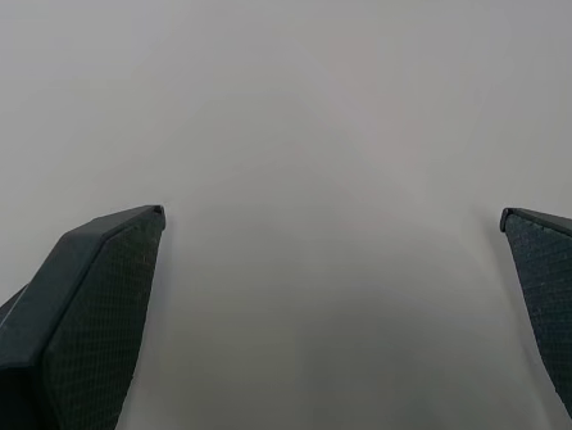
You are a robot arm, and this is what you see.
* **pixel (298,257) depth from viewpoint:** 4in
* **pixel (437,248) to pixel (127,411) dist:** 3in
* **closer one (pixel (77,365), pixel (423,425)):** pixel (77,365)
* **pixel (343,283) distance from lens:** 4in
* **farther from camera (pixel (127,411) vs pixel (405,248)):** pixel (405,248)
